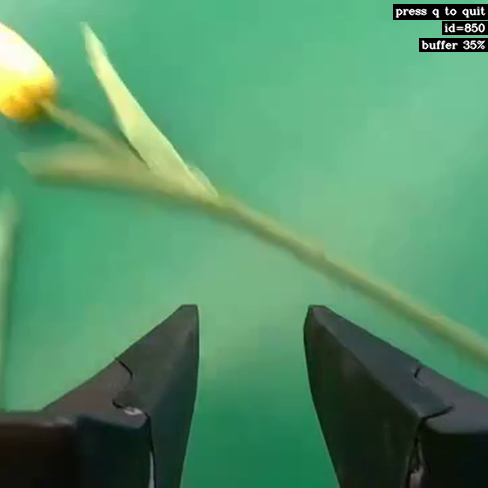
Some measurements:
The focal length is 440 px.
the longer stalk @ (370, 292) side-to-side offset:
6 centimeters right
